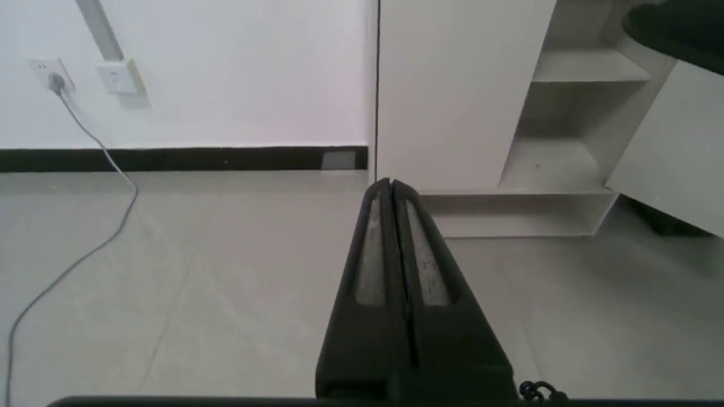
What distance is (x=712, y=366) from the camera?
22.43 inches

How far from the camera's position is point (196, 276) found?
2.246 feet

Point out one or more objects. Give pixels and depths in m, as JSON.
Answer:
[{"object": "cabinet", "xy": [453, 91], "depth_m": 0.530}]

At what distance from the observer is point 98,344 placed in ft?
1.943

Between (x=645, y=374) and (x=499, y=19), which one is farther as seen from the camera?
(x=645, y=374)

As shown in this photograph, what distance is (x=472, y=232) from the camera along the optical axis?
75.3 cm

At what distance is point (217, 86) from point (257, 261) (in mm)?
376

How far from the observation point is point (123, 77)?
2.405ft

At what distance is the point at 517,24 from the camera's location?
47.1 centimetres

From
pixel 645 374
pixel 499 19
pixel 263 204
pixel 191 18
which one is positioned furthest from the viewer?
pixel 263 204

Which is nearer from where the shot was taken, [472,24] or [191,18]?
[472,24]

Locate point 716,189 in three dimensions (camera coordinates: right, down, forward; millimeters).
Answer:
(554, -31, 566)

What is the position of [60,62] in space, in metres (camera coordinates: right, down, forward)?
(-0.597, -0.293, 0.735)

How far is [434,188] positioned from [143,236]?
590 mm

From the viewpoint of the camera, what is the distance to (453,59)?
0.498 metres

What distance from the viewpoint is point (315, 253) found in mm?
723

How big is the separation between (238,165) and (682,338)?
3.049 ft

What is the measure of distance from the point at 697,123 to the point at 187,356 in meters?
0.848
